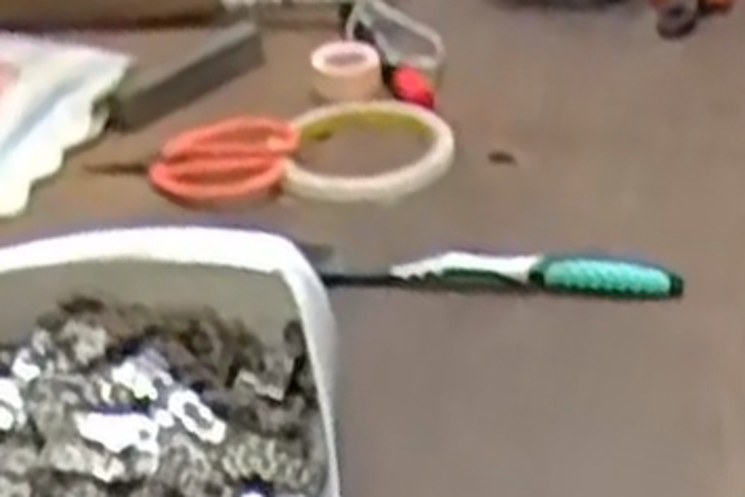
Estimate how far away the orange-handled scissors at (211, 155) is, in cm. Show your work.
Edge pixels: (140, 169), (299, 147)
True span parallel to the image plane ~ 8.5 cm
Span in pixels = sqrt((299 - 140)**2 + (169 - 147)**2) = 161 px
Focal length ~ 1570 px
Depth = focal length * true span / span in pixels = 1570 * 8.5 / 161 = 82.9 cm
